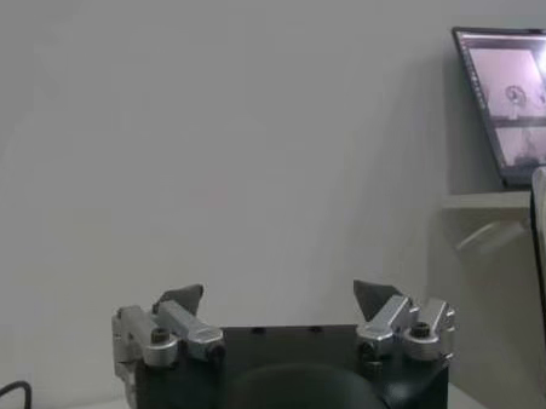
**Question:** camera to the point at (166, 4) distance pls
**Answer:** 51.5 cm.

**Question:** Give me the depth of the point at (128, 299).
**Answer:** 50.3 cm.

**Question:** Is the point at (207, 309) nearer than 70 cm to the camera or not? Yes or no?
**Answer:** Yes.

**Question:** depth from camera for the point at (185, 189)
**Answer:** 51.9 cm.

